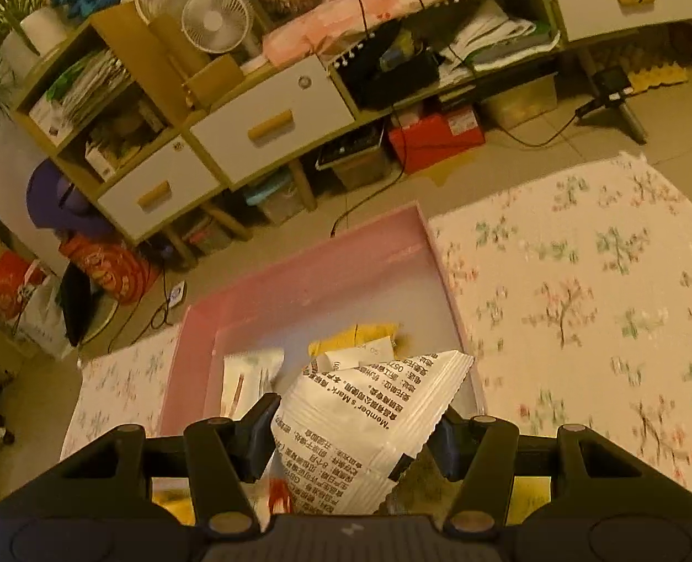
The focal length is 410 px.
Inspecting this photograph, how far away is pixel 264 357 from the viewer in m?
0.34

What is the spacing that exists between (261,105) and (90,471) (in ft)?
3.22

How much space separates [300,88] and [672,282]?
0.88 m

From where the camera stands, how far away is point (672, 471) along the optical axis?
0.16 meters

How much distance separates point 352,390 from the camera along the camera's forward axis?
0.388ft

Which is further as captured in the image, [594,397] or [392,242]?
[392,242]

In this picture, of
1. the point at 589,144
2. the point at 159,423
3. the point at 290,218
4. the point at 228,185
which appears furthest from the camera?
the point at 290,218

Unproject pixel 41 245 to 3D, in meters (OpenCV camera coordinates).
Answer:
(-1.380, -0.188, 1.485)

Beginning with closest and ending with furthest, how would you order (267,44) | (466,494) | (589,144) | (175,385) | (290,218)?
(466,494) < (175,385) < (589,144) < (267,44) < (290,218)

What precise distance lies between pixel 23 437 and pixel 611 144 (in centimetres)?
235.5

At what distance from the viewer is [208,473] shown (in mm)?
70

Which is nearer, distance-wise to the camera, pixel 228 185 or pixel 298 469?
pixel 298 469

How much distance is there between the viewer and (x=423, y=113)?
0.98m

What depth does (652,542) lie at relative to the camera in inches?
1.51

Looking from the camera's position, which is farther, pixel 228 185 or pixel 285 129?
pixel 228 185

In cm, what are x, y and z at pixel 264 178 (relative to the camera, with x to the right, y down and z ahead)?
(-23.0, -28.9, 112.3)

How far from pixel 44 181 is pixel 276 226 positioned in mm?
816

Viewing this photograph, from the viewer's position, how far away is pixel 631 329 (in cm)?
22.4

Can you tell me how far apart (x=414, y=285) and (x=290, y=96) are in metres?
0.74

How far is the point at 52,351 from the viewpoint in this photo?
4.798ft

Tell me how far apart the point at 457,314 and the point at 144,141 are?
1.14 m

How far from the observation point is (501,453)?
76mm

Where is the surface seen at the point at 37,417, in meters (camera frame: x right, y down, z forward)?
(-1.340, 0.563, 1.331)
